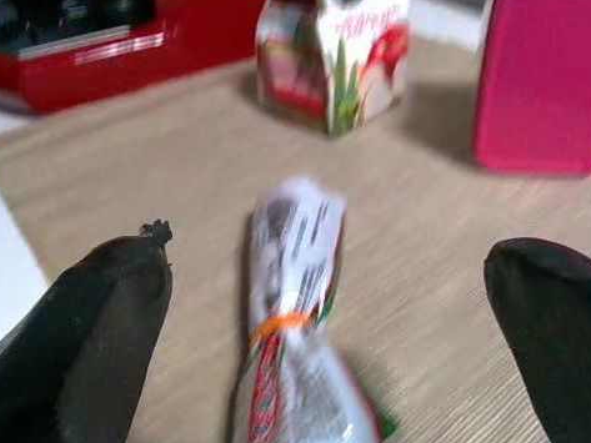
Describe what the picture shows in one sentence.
Between two dark gripper fingers, a shiny plastic packet tied with an orange band lies on a tan surface, with a small printed carton, a bright pink object and a red object behind it.
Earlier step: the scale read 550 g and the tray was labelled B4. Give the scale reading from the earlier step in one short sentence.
The scale read 550 g.
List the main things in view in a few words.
Banded plastic packet, small carton, pink object, red object, gripper fingers
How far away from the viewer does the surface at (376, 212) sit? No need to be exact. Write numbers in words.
twenty-three centimetres
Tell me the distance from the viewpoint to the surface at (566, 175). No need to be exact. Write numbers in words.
twenty-four centimetres
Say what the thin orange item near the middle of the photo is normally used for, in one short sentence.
It looks like a rubber band or tie, which is normally used to hold things closed or together.
